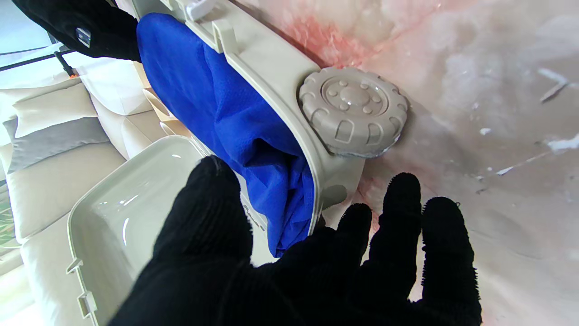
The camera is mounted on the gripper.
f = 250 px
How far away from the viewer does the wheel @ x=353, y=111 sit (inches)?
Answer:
Roughly 4.7 inches.
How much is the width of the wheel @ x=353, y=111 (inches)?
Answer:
Roughly 2.1 inches.
